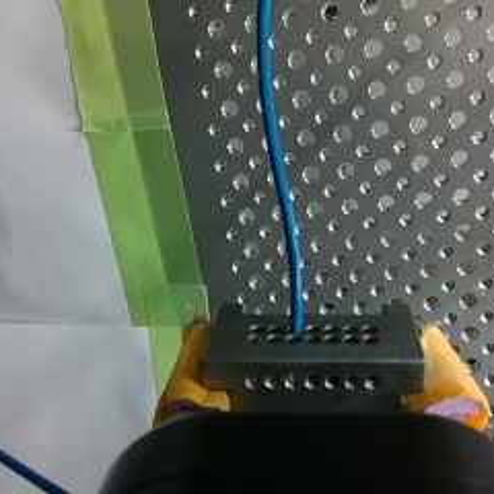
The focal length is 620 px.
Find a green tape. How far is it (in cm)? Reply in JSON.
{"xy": [108, 27], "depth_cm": 33.2}
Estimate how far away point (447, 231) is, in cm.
33.9
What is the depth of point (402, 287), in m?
0.352
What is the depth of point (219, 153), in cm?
34.4
